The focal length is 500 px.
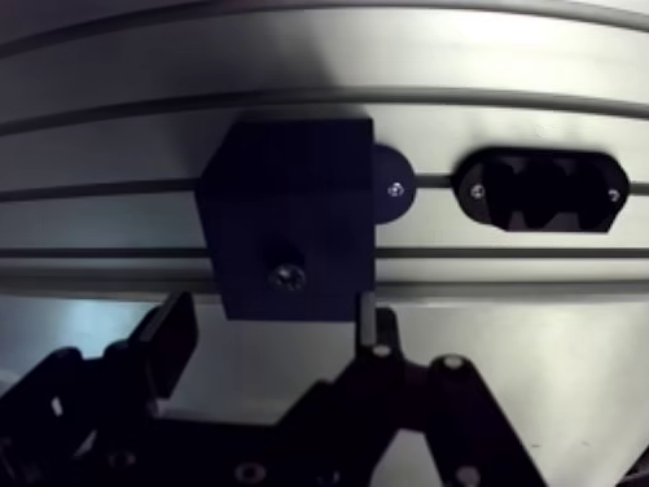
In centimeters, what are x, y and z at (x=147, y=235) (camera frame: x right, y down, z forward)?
(-11.4, -0.6, 30.5)

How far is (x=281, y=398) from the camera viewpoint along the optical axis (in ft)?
1.286

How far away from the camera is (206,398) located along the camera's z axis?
0.401m

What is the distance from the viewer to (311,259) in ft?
0.712

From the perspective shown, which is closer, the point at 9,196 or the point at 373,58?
the point at 373,58

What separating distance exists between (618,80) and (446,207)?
4.77 inches

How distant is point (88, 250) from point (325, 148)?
7.81 inches

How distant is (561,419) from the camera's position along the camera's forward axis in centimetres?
37.9

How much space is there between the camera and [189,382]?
1.278 ft

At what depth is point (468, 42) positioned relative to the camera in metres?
0.216

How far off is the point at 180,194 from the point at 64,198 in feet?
0.283

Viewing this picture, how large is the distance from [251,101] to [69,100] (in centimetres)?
10.9

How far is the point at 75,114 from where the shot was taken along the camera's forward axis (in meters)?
0.260

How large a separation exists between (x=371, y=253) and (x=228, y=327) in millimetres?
165

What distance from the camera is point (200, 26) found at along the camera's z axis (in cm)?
22.1

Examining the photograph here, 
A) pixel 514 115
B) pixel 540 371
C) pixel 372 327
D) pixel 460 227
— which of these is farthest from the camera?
pixel 540 371

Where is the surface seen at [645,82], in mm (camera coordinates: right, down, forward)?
(168, -88, 213)

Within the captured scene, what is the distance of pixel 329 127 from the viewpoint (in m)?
0.241

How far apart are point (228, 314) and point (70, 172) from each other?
0.143 m

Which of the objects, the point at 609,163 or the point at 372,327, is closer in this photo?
the point at 372,327

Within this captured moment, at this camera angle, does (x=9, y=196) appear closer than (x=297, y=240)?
No

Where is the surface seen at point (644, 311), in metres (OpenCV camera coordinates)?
(0.227, 0.048, 0.298)

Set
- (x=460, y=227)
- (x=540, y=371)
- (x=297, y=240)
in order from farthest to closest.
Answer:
(x=540, y=371) → (x=460, y=227) → (x=297, y=240)
